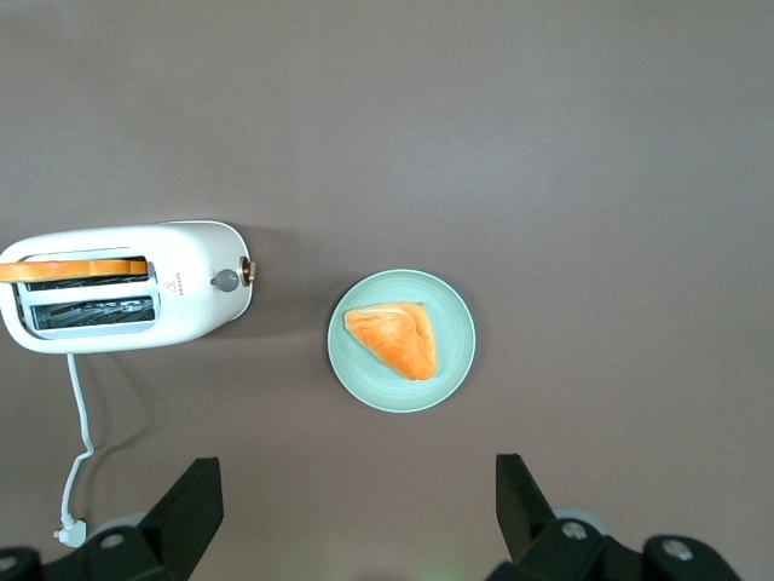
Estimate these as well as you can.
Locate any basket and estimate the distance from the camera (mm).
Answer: Basket not found.
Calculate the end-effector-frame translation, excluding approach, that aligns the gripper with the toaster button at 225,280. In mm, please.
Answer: Left 171 mm and up 21 mm.
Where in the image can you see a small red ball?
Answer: Not in view.
